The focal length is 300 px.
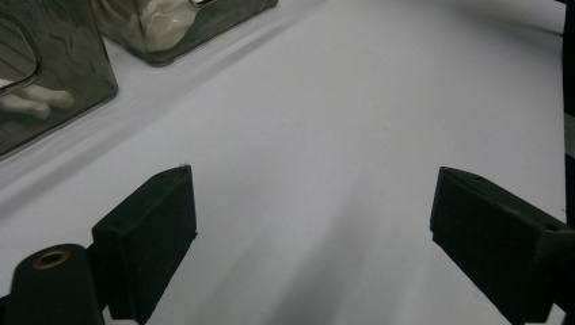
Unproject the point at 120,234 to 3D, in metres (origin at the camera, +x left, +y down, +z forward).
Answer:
(0.035, 0.015, 0.061)

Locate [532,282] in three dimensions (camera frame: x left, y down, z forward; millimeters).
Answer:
(-53, 26, 63)

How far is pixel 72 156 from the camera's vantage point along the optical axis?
0.15 metres

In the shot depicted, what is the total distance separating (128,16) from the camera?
7.12 inches

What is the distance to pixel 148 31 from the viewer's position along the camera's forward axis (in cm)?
18.2

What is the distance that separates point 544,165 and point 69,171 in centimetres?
29.1

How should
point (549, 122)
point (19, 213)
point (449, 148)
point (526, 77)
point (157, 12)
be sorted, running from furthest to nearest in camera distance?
1. point (526, 77)
2. point (549, 122)
3. point (449, 148)
4. point (157, 12)
5. point (19, 213)

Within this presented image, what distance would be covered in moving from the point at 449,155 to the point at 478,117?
0.188 ft

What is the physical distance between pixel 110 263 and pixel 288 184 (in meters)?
0.10

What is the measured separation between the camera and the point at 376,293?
132mm

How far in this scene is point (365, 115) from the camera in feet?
0.67

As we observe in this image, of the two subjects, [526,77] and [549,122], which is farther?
[526,77]

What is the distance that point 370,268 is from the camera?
0.455ft

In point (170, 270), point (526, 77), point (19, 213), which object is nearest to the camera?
point (170, 270)

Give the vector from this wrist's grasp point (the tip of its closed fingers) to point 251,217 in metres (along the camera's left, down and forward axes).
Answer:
(0.027, 0.020, 0.032)

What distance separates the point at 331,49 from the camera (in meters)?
0.25

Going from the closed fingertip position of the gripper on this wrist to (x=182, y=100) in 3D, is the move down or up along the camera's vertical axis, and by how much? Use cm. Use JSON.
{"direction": "up", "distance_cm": 4.7}

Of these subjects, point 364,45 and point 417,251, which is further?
point 364,45

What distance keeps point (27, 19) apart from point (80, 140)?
59 millimetres

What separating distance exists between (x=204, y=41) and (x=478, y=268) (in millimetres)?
220

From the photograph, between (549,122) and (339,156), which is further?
(549,122)

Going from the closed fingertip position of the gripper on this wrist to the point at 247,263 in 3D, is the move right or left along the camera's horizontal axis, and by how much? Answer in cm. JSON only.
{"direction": "left", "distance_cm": 2.7}

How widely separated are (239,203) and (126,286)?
3.36 inches

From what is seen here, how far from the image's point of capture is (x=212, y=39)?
230mm

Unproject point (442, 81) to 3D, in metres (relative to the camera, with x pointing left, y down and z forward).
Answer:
(-0.130, -0.068, 0.246)

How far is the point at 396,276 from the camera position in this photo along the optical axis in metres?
0.14

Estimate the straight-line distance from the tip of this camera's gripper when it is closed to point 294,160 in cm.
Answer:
5.9
